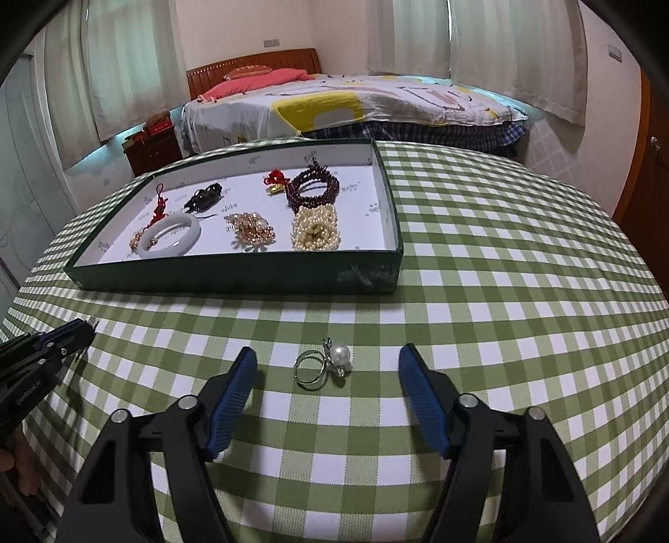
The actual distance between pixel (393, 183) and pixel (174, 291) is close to 0.237 metres.
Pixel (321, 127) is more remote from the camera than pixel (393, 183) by 0.236 metres.
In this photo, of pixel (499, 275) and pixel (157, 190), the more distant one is pixel (157, 190).
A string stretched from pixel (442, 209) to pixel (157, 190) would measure 0.396 metres.
